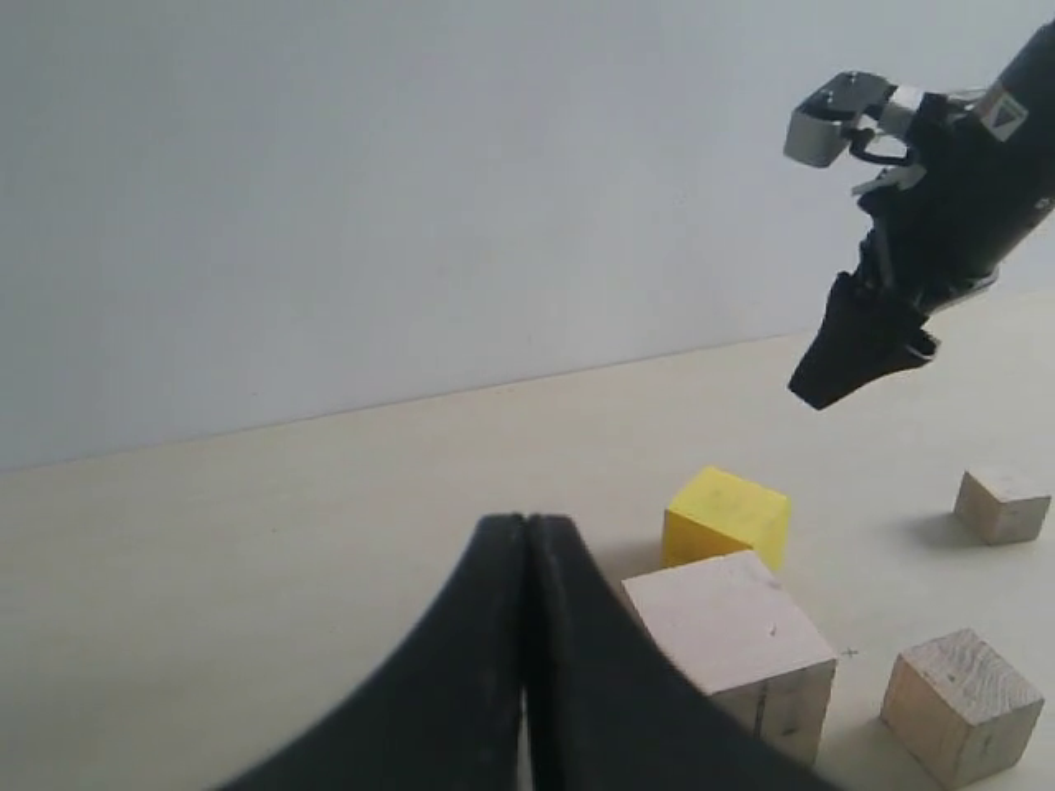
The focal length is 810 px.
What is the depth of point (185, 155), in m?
0.613
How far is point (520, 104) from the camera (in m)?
0.673
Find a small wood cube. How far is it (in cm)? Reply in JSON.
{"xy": [961, 709], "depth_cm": 39.8}
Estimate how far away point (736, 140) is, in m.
0.749
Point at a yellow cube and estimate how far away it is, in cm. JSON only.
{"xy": [722, 514], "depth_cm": 51.2}
